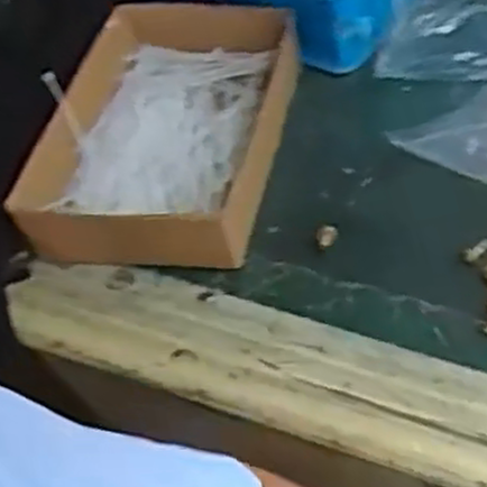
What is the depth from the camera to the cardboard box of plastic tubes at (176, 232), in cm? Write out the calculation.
Edge pixels: (36, 252), (289, 17)
True size across the view ≈ 23.3 cm
Apparent size = √((289 - 36)² + (252 - 17)²) = 345 px
Focal length ≈ 870 px
Depth = focal length × true size / apparent size = 870 × 23.3 / 345 = 58.8 cm
